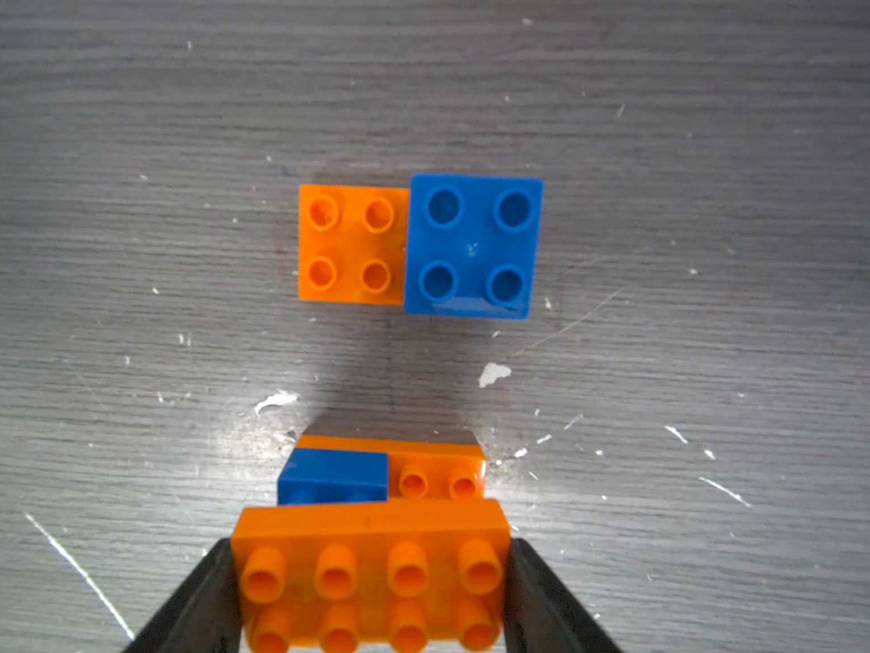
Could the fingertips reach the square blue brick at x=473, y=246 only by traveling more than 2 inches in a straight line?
Yep.
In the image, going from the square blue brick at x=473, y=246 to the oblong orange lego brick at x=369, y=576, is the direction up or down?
Down.
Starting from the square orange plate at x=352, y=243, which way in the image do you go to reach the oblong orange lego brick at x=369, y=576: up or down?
Down.
